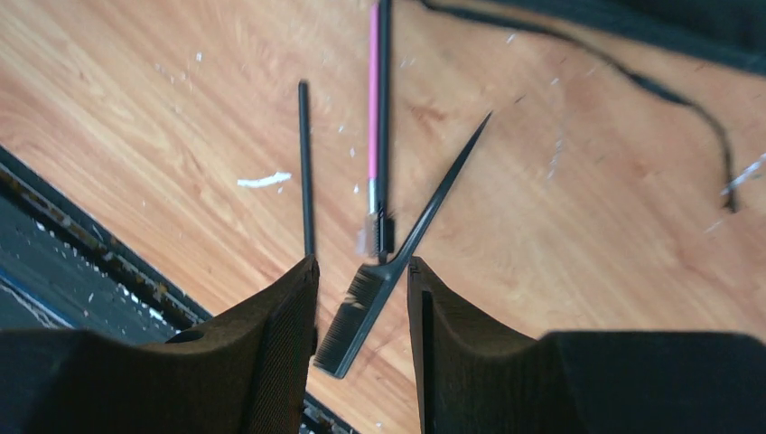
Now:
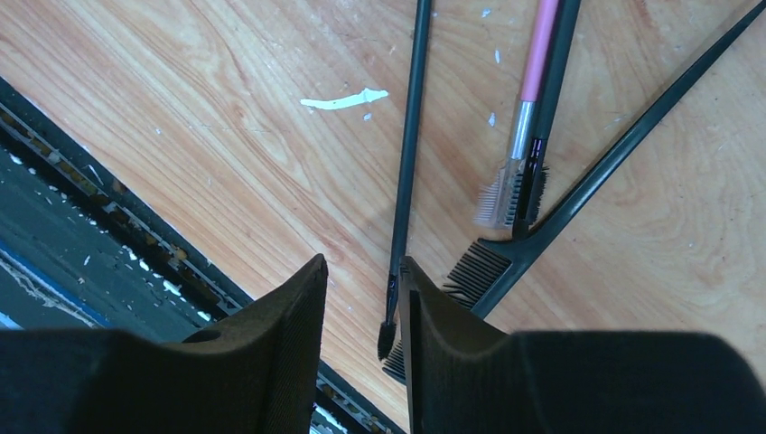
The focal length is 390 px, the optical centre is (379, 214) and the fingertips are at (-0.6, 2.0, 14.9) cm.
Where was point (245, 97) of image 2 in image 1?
[201, 180]
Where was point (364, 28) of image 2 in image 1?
[271, 138]
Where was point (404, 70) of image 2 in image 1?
[297, 160]
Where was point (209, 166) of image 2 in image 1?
[179, 225]
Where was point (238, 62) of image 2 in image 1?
[195, 159]
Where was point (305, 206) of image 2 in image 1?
[246, 249]
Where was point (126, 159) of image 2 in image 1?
[121, 222]
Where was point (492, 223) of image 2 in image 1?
[368, 254]
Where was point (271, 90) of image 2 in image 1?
[217, 175]
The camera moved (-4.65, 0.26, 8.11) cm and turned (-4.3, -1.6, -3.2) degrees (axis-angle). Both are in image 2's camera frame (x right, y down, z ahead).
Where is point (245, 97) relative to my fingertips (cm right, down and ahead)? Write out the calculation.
Same point in image 1: (201, 180)
Lens distortion: small
Without the rotation = (201, 180) rotated by (4.3, 1.6, 3.2) degrees = (215, 141)
Parallax in y = 141 − 97 = 44 px
Pixels from centre = 141 − 214 = -73 px
Depth = (focal length × move down − pixels from centre × move ahead) ÷ parallax = (390 × 0.26 − (-73) × 8.11) ÷ 44 = (101.4 − (-592.03)) ÷ 44 = 693.43 ÷ 44 = 15.8 cm
Right of the camera = (x − centre x) × depth ÷ focal length = (245 − 379) × 15.8 ÷ 390 = -5.4 cm
Down from the camera = (y − centre y) × depth ÷ focal length = (97 − 214) × 15.8 ÷ 390 = -4.7 cm
From the fingertips = (right, down, depth) − fingertips = (-5.4, -4.7, 15.8) − (-0.6, 2.0, 14.9) = (-4.8, -6.7, 0.9) cm
Between the fingers? no
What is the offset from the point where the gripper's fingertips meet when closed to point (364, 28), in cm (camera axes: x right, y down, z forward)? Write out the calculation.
Same point in image 1: (271, 138)
Lens distortion: small
Without the rotation = (271, 138) rotated by (4.3, 1.6, 3.2) degrees = (286, 102)
Parallax in x = 286 − 364 = -78 px
Pixels from centre = 286 − 379 = -93 px
Depth = (focal length × move right − pixels from centre × move ahead) ÷ parallax = (390 × (-4.65) − (-93) × 8.11) ÷ (-78) = (-1813.5 − (-754.23)) ÷ (-78) = -1059.27 ÷ (-78) = 13.6 cm
Right of the camera = (x − centre x) × depth ÷ focal length = (364 − 379) × 13.6 ÷ 390 = -0.5 cm
Down from the camera = (y − centre y) × depth ÷ focal length = (28 − 214) × 13.6 ÷ 390 = -6.5 cm
From the fingertips = (right, down, depth) − fingertips = (-0.5, -6.5, 13.6) − (-0.6, 2.0, 14.9) = (0.1, -8.5, -1.3) cm
Between the fingers? no
